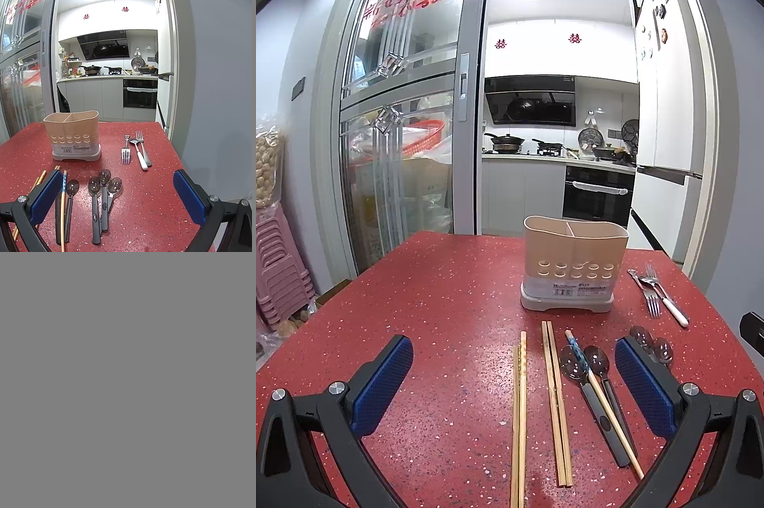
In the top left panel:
The distance from the camera to the point at column 220, row 170 minus the distance to the point at column 92, row 134 comes out to 8 cm.
The vector from the white-handled utensil at column 139, row 154 to the point at column 92, row 134 has a length of 15 cm.
In the real scene, the point at column 72, row 59 and the point at column 141, row 34 are separated by 140 cm, point to point.
From where the picture was taken, the white-handled utensil at column 139, row 154 is about 38 cm away.
The distance between the lens and the point at column 130, row 224 is 18 cm.
